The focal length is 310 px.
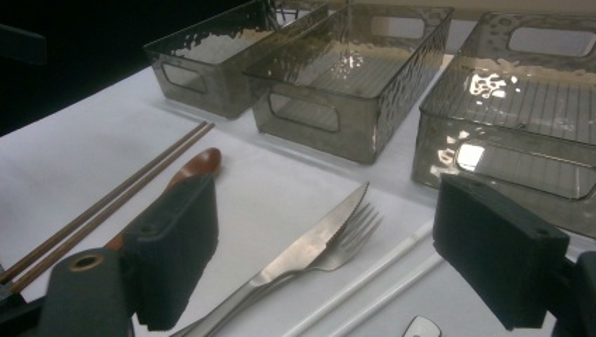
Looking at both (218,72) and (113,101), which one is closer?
(218,72)

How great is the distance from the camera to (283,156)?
1.087 ft

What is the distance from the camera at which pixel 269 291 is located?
221 mm

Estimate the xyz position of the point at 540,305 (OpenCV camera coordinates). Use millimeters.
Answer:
(53, 30, 66)

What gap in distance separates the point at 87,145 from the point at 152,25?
1.420 feet

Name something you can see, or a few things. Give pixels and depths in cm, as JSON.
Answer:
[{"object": "knife", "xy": [309, 243], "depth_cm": 23.1}]

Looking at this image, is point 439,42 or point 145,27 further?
point 145,27

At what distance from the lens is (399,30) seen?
1.495ft

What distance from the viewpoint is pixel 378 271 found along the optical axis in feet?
0.729

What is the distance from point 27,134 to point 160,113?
19.3cm

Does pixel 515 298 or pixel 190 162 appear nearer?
pixel 515 298

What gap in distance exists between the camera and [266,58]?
0.353m

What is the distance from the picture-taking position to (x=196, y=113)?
422 mm

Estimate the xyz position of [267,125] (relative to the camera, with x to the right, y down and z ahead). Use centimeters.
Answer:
(-3.4, -4.9, 35.4)

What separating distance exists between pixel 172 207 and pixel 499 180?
9.51 inches

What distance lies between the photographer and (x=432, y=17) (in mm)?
422

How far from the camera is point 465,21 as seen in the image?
17.14 inches

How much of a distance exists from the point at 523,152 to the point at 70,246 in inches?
14.71
